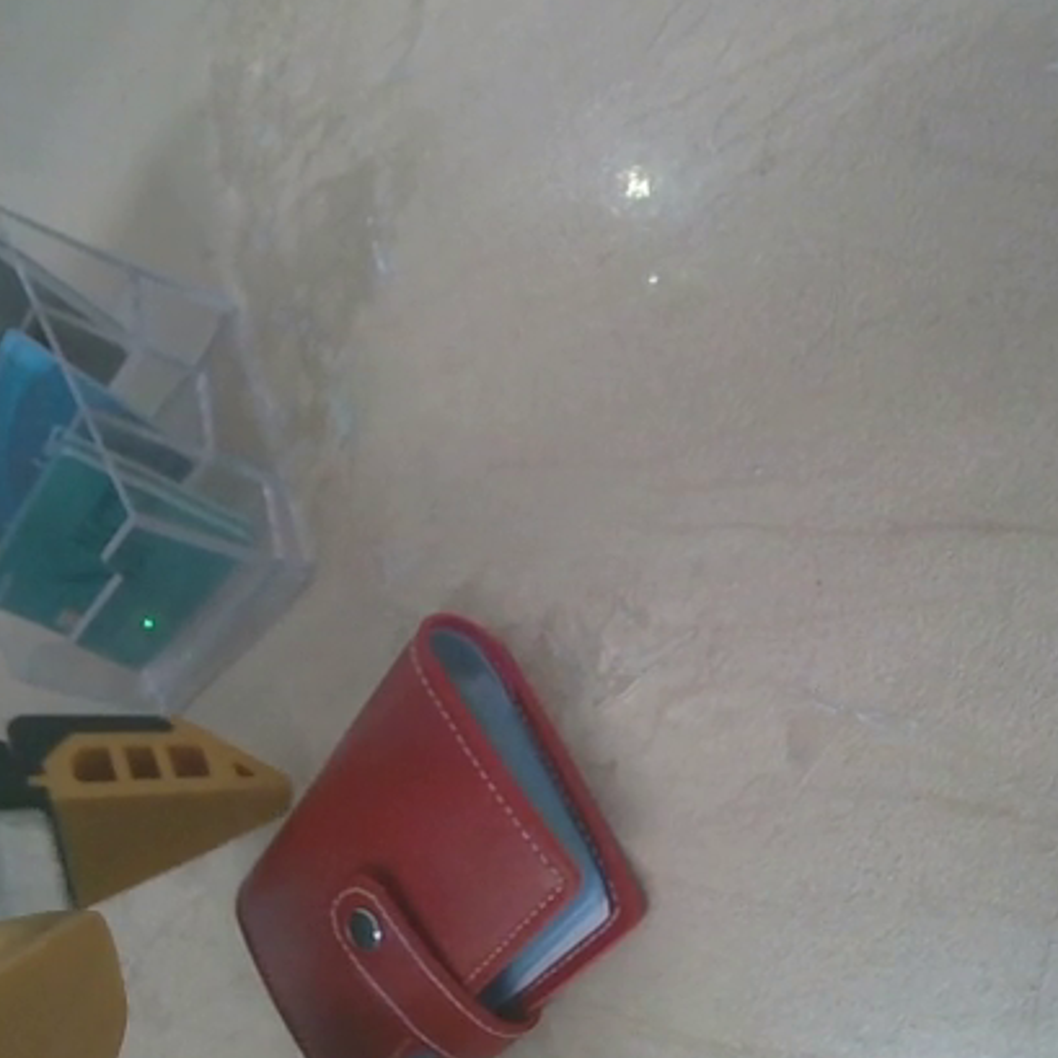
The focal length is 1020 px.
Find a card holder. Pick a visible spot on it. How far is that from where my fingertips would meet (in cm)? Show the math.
Where the fingertips would meet: at (627, 961), depth: about 9.4 cm
Card holder: at (415, 911), depth: about 21.9 cm
Forward = object depth - fingertip depth = 21.9 - 9.4 = 12.5 cm
Right of the fingertips: about -4.5 cm
Down from the fingertips: about 3.5 cm
Straight-line distance = sqrt(forward^2 + right^2 + down^2) = sqrt(12.5^2 + (-4.5)^2 + 3.5^2) = 13.7 cm
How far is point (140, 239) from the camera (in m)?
0.357
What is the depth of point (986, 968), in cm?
16.0
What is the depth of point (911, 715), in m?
0.167
